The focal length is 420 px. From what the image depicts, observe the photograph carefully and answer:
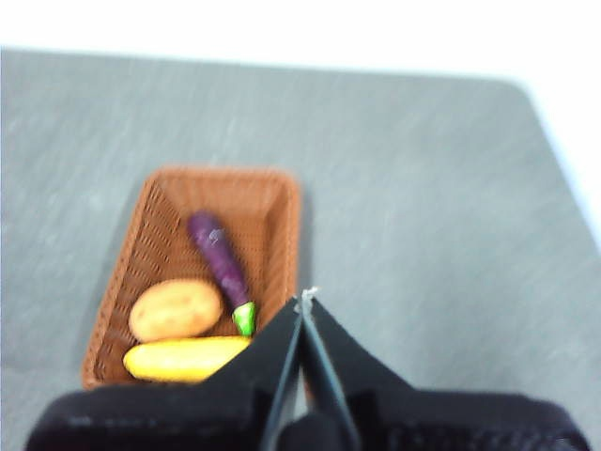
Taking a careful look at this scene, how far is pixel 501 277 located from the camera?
0.542 m

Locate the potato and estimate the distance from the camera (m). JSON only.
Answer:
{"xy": [176, 308], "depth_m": 0.422}

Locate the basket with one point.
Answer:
(192, 276)

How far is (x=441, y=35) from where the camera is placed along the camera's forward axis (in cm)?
73.3

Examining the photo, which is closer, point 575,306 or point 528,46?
point 575,306

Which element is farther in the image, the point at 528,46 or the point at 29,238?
the point at 528,46

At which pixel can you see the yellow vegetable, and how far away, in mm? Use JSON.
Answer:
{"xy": [183, 357], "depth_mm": 412}

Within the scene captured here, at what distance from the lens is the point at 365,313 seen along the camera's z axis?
50.3cm

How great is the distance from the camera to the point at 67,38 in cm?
78.3

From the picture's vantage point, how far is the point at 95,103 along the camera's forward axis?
70.6cm

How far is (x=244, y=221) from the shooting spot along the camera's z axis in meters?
0.569

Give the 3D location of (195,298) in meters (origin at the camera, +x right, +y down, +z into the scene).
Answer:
(-0.114, 0.075, 0.430)

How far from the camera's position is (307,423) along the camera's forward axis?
74 mm

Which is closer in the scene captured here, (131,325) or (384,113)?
(131,325)

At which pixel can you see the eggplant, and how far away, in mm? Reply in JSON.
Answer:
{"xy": [221, 264], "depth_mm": 478}

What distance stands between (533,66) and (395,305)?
1.802 feet

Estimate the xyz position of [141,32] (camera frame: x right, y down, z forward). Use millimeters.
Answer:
(-300, -346, 766)

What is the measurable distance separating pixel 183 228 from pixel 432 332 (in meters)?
0.338

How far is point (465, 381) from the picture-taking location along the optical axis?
461 mm

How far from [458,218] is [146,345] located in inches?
16.97

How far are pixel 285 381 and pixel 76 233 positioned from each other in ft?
1.803
